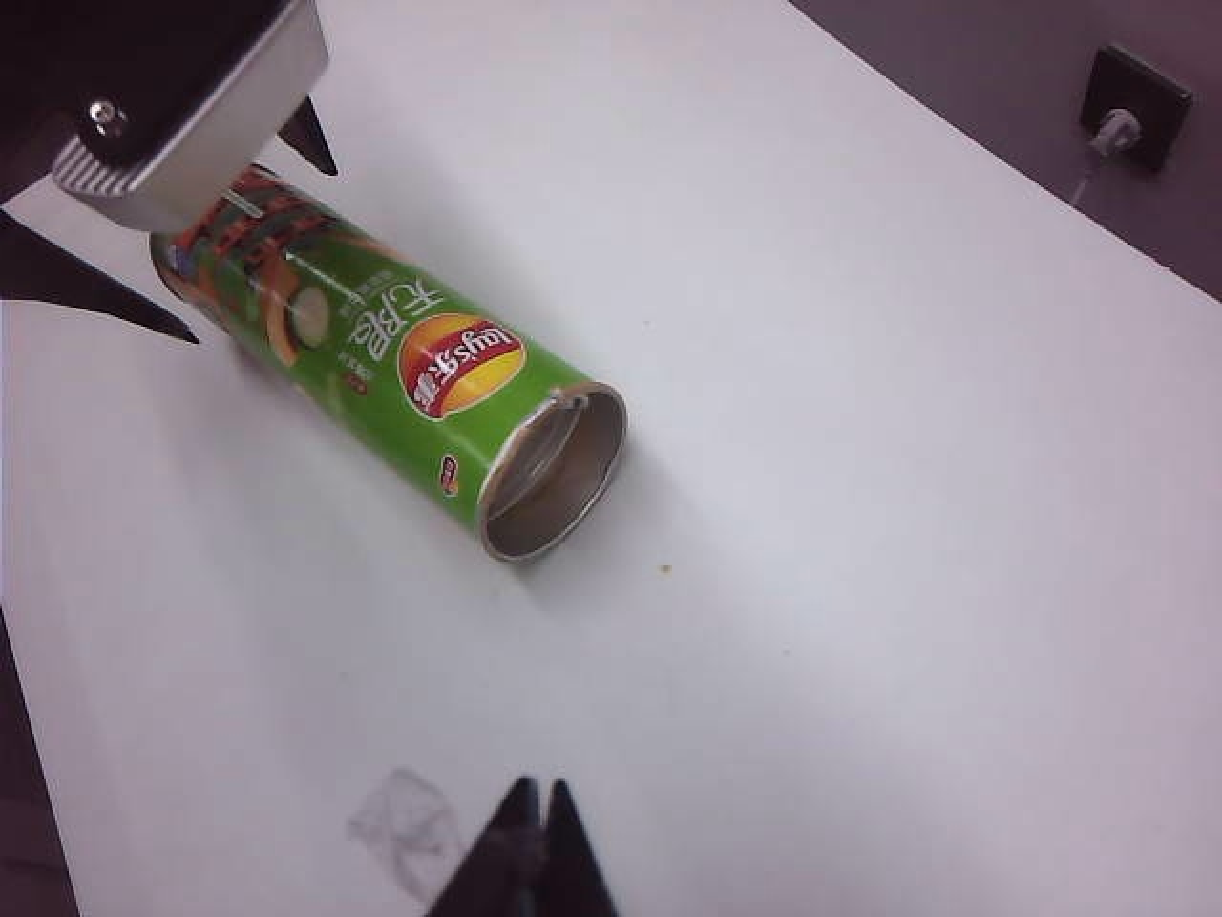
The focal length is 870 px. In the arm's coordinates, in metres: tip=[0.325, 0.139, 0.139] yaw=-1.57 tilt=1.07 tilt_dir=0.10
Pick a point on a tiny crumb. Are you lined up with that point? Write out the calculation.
Tiny crumb: pixel (785, 654)
Going straight down, the gripper lands at: (718, 892)
Offset right in the image ≈ 0.025 m
Offset up in the image ≈ 0.072 m
Image right, in the arm's axes = (cos(yaw), sin(yaw)) = (cos(-1.57), sin(-1.57)) = (0.001, -1.000)
Image up, in the arm's axes = (-sin(yaw), cos(yaw)) = (1.000, 0.001)
Move = offset right × image right + offset up × image up = 0.025 × (0.001, -1.000) + 0.072 × (1.000, 0.001) = (0.072, -0.025) m
Target = tip + move = (0.325, 0.139) + (0.072, -0.025) = (0.397, 0.114) m
Length of the move = √(0.072² + (-0.025)²) = 0.076 m
Lined up (within 0.02 m)? 0.076 ≥ 0.02, so no
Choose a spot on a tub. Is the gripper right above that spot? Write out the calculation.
Tub: pixel (411, 365)
Going straight down, the gripper lands at: (718, 892)
Offset right in the image ≈ -0.089 m
Offset up in the image ≈ 0.151 m
Image right, in the arm's axes = (cos(yaw), sin(yaw)) = (cos(-1.57), sin(-1.57)) = (0.001, -1.000)
Image up, in the arm's axes = (-sin(yaw), cos(yaw)) = (1.000, 0.001)
Move = offset right × image right + offset up × image up = -0.089 × (0.001, -1.000) + 0.151 × (1.000, 0.001) = (0.151, 0.089) m
Target = tip + move = (0.325, 0.139) + (0.151, 0.089) = (0.476, 0.228) m
Length of the move = √(0.151² + 0.089²) = 0.175 m
Lined up (within 0.02 m)? 0.175 ≥ 0.02, so no
